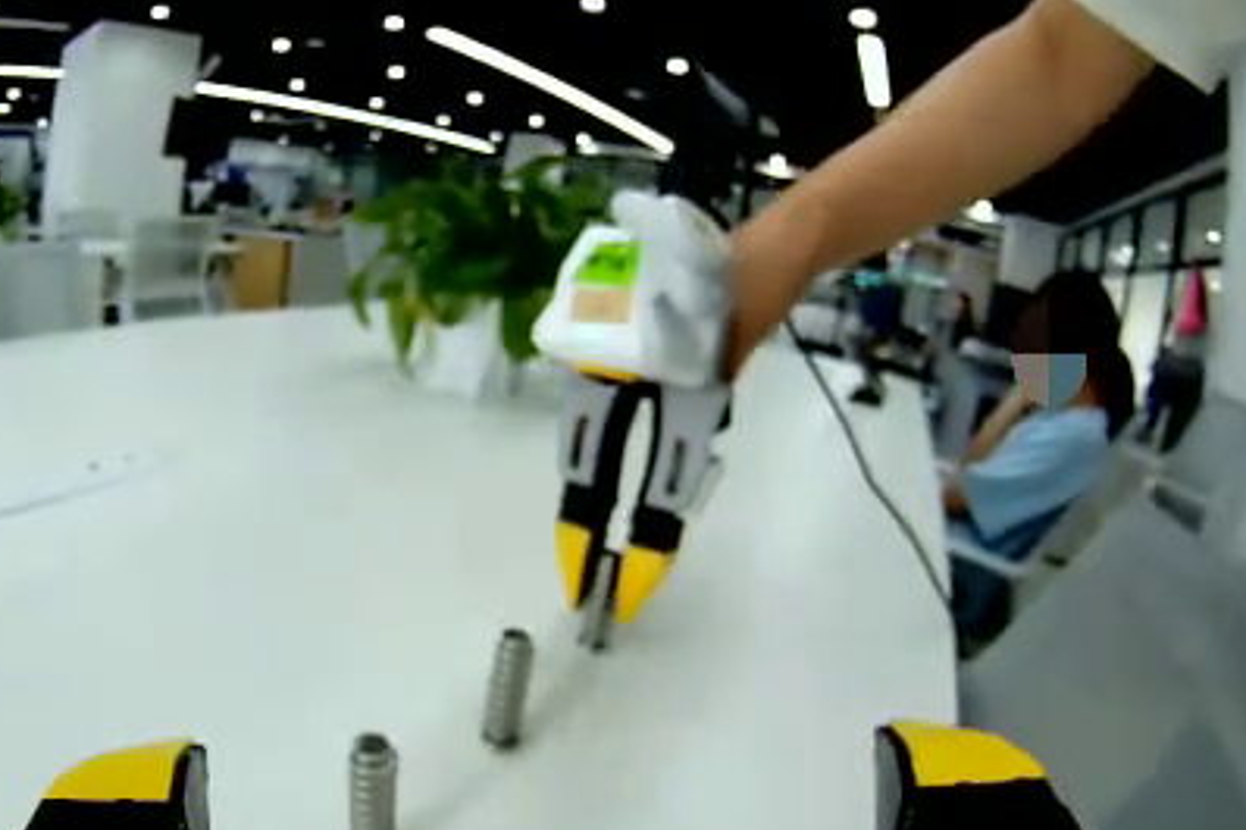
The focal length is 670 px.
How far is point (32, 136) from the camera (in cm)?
441.9
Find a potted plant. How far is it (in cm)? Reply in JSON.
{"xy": [480, 236], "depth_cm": 72.2}
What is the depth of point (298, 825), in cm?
20.4
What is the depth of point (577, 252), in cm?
26.5
